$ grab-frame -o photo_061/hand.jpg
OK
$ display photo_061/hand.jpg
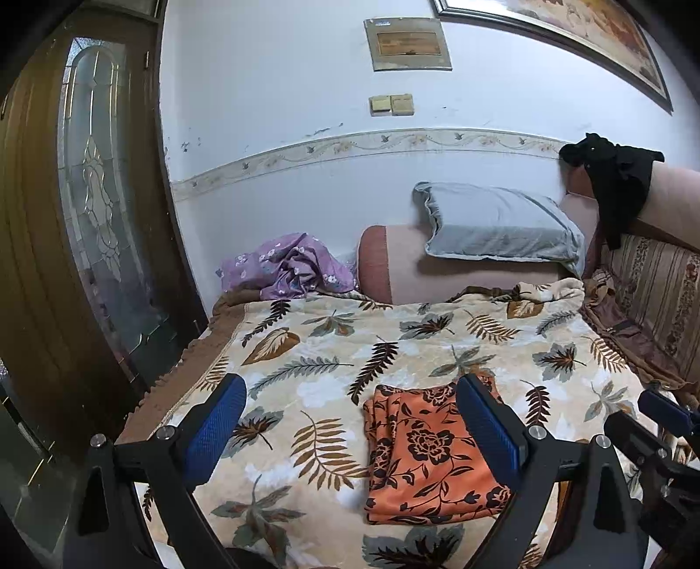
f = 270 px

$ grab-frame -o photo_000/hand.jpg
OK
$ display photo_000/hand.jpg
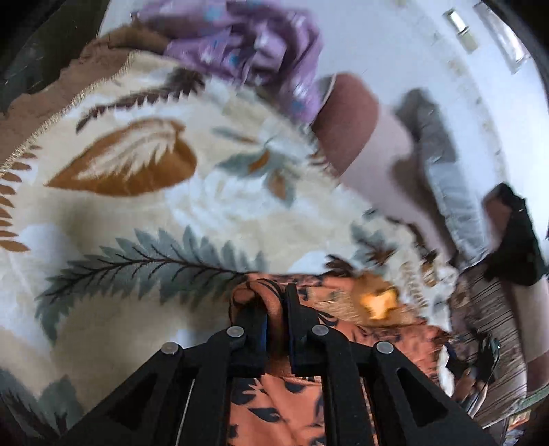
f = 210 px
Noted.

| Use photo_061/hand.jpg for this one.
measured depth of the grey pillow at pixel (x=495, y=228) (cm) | 63.0 |
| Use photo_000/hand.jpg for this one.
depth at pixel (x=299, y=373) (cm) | 6.4 |
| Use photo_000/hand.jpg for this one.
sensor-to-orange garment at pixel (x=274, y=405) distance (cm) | 13.6 |
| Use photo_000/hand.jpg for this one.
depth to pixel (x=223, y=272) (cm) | 18.4 |
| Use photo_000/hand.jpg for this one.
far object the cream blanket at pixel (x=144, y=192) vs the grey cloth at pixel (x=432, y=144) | grey cloth |
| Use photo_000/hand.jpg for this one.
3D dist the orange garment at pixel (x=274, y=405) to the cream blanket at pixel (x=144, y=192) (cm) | 21.8 |
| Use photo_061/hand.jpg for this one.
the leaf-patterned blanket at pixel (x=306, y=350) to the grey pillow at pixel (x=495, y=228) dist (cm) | 59.2 |
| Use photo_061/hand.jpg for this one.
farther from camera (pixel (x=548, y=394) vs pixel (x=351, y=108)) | pixel (x=351, y=108) |
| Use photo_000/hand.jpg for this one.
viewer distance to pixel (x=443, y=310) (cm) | 50.8 |
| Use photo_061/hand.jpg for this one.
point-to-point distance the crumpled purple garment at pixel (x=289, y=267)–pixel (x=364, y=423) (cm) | 47.2 |
